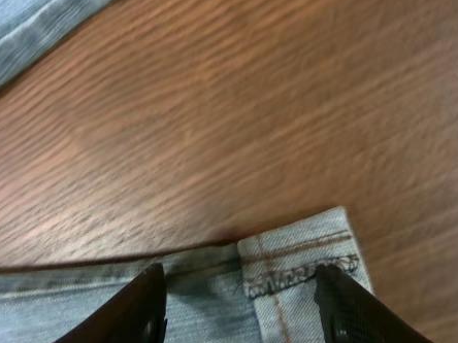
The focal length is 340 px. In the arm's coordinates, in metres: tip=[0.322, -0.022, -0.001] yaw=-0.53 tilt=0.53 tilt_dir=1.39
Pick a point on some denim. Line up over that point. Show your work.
Denim: at (240, 284)
Where the gripper would land: (257, 270)
Gap right in the image ≈ -0.006 m
Gap up in the image ≈ -0.006 m
Image right, in the arm's axes = (cos(yaw), sin(yaw)) = (cos(-0.53), sin(-0.53)) = (0.863, -0.506)
Image up, in the arm's axes = (-sin(yaw), cos(yaw)) = (0.506, 0.863)
Move = gap right × image right + gap up × image up = -0.006 × (0.863, -0.506) + (-0.006) × (0.506, 0.863) = (-0.008, -0.002) m
Goal = tip + move = (0.322, -0.022) + (-0.008, -0.002) = (0.314, -0.024) m
Distance to move = √((-0.008)² + (-0.002)²) = 0.008 m
Already lined up (within 0.02 m)? 0.008 < 0.02, so yes
